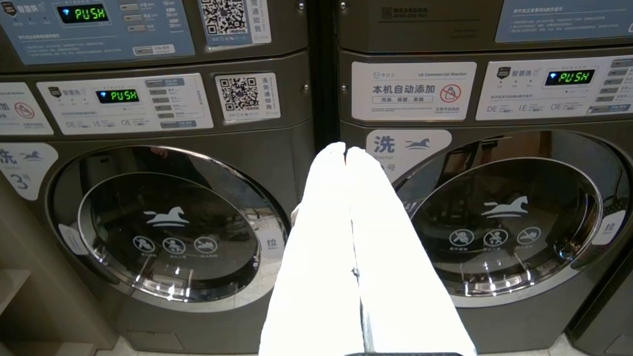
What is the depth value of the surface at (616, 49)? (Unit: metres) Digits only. 0.594
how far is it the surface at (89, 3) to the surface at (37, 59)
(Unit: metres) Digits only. 0.143
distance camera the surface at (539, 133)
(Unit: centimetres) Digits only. 69.8
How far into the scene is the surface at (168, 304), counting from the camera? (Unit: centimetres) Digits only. 104.6
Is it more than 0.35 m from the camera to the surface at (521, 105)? Yes.
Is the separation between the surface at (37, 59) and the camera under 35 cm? No.
